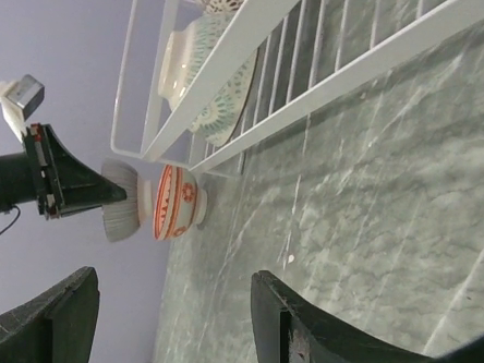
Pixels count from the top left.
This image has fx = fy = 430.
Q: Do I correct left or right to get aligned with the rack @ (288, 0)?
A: right
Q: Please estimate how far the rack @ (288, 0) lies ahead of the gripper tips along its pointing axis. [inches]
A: 2.0
